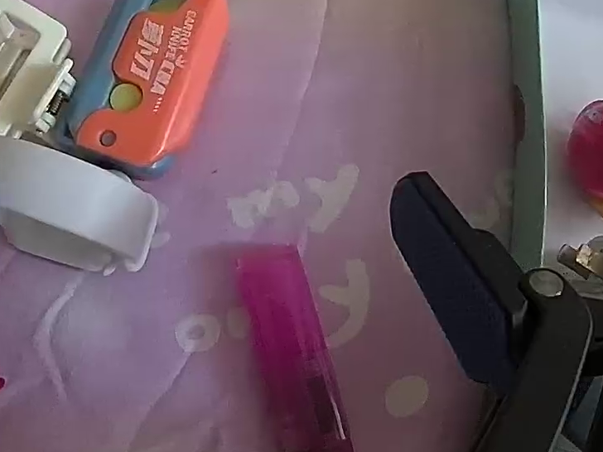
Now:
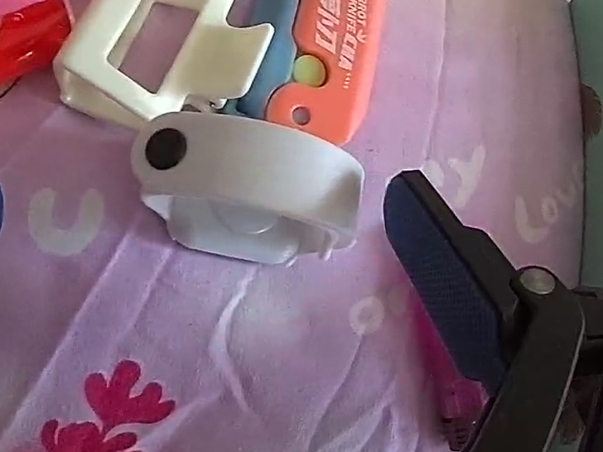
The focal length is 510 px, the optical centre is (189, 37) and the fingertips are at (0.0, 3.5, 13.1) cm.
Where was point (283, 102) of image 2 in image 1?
[92, 126]
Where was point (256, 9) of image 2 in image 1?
[95, 46]
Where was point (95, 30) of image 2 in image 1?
out of view
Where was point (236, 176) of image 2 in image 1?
[15, 192]
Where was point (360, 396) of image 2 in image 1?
[183, 411]
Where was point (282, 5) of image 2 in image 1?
[108, 41]
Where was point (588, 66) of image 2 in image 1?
[517, 62]
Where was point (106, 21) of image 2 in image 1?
out of view
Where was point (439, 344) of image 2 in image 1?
[280, 372]
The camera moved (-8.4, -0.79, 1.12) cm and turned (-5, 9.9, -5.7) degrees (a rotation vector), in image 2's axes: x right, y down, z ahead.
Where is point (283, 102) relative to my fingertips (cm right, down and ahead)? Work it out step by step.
Match in image 1: (92, 126)
Lens distortion: small
Corrected for the turn = (92, 126) rotated by (5, -9.9, 5.7) degrees = (-8, 69)
Disparity in x = -8 - 283 = -291 px
Pixels from centre = -8 - 189 = -197 px
Depth = (focal length * move right - pixels from centre * move ahead) / disparity = (510 * (-8.4) - (-197) * 1.12) / (-291) = (-4284 - (-220.64)) / (-291) = -4063.36 / (-291) = 14.0 cm
Right of the camera = (x - centre x) * depth / focal length = (283 - 189) * 14.0 / 510 = 2.6 cm
Down from the camera = (y - centre y) * depth / focal length = (102 - 37) * 14.0 / 510 = 1.8 cm
From the fingertips = (right, down, depth) - fingertips = (2.6, 1.8, 14.0) - (0.0, 3.5, 13.1) = (2.6, -1.7, 0.9) cm
Between the fingers? maybe
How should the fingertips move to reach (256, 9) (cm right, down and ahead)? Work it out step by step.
Match in image 1: (95, 46)
Lens distortion: small
Corrected for the turn = (95, 46) rotated by (5, -9.9, 5.7) degrees = (1, -14)
Disparity in x = 1 - 256 = -255 px
Pixels from centre = 1 - 189 = -188 px
Depth = (focal length * move right - pixels from centre * move ahead) / disparity = (510 * (-8.4) - (-188) * 1.12) / (-255) = (-4284 - (-210.56)) / (-255) = -4073.44 / (-255) = 16.0 cm
Right of the camera = (x - centre x) * depth / focal length = (256 - 189) * 16.0 / 510 = 2.1 cm
Down from the camera = (y - centre y) * depth / focal length = (9 - 37) * 16.0 / 510 = -0.9 cm
From the fingertips = (right, down, depth) - fingertips = (2.1, -0.9, 16.0) - (0.0, 3.5, 13.1) = (2.1, -4.4, 2.9) cm
Between the fingers? no
